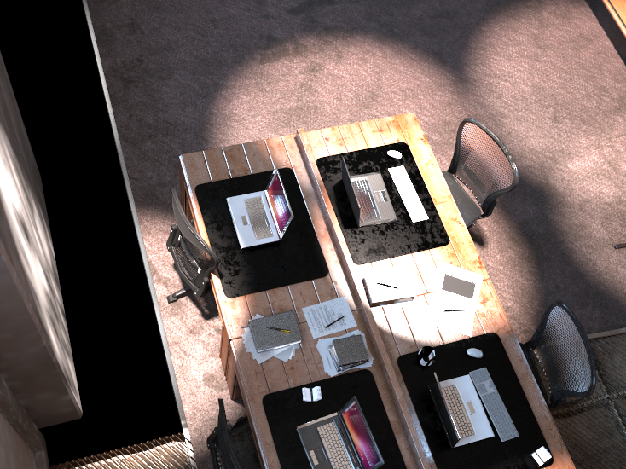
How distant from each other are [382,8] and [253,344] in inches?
152

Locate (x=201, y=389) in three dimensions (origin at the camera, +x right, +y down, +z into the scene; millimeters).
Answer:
(-755, 1051, 5076)

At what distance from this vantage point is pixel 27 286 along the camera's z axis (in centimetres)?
326

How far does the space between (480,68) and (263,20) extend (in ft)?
6.47

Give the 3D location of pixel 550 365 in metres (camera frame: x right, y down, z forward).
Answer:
(1.50, 0.83, 4.86)

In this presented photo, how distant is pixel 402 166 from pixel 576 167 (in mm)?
1967

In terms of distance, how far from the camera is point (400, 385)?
4528 millimetres

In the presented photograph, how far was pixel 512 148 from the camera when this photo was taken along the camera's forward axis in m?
6.45

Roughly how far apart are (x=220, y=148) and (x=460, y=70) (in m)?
2.67

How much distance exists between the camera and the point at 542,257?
19.6ft

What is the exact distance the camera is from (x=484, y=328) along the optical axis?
4.79 meters

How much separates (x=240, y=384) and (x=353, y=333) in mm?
756

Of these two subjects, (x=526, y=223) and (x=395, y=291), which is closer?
(x=395, y=291)

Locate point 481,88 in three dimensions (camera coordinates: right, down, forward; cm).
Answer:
(146, -127, 673)

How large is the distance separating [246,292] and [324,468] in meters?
1.16

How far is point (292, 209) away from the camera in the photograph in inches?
197

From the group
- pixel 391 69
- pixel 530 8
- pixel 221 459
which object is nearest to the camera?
pixel 221 459

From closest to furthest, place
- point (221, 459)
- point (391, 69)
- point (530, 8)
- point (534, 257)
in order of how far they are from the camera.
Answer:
point (221, 459), point (534, 257), point (391, 69), point (530, 8)

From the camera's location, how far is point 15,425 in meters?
4.07

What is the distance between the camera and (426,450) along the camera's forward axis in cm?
436

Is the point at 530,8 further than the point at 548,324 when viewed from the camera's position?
Yes

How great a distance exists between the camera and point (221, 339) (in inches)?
193

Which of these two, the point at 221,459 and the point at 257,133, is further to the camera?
the point at 257,133
